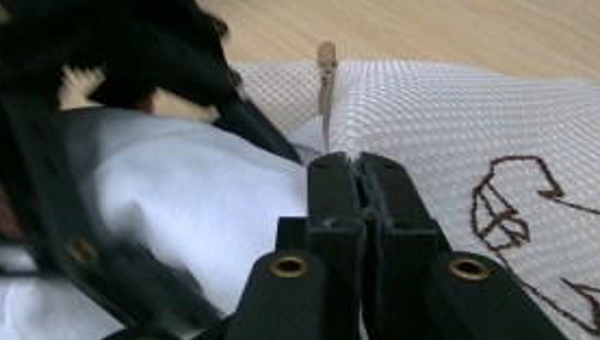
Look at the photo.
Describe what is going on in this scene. Black gripper jaws are in the foreground, in front of a white mesh item with brown stitched line art and a zipper pull at its edge. On the left, another black mechanical arm or gripper is over a smooth white cloth. Everything rests on a light wood-look surface.
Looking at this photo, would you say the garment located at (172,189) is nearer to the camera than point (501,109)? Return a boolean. True
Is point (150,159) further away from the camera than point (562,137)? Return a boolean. False
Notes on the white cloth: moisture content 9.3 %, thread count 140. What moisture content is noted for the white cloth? 9.3 %
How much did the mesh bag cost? The photo doesn't show what the mesh bag cost, so I can't tell.
